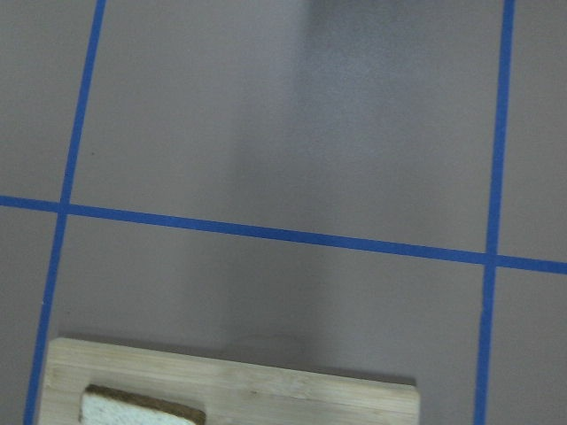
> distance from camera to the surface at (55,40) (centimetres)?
Around 42.7 cm
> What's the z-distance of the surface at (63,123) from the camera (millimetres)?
Around 416 mm
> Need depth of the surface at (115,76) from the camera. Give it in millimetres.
Around 416 mm
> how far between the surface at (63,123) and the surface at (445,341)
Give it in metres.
Around 0.422 m
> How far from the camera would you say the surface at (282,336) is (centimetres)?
Around 37.2 cm
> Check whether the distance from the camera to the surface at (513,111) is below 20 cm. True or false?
False
